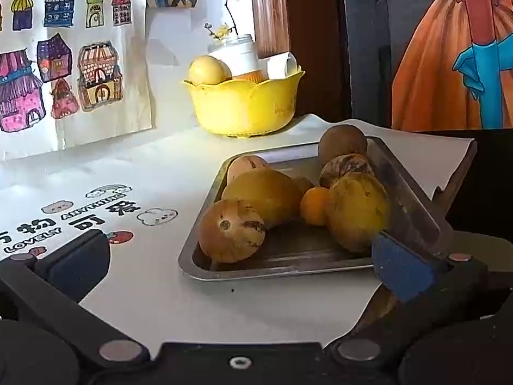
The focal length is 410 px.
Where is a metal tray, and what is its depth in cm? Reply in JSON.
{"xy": [297, 248], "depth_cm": 30.8}
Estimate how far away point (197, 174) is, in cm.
51.7
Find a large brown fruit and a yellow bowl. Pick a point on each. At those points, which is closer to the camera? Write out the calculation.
Large brown fruit: pixel (231, 227), depth: about 28.9 cm
Yellow bowl: pixel (234, 107), depth: about 62.9 cm
Compare the depths: 28.9 < 62.9
Closer to the camera: large brown fruit
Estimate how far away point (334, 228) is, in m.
0.29
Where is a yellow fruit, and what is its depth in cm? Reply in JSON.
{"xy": [358, 206], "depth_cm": 27.8}
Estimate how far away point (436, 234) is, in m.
0.26
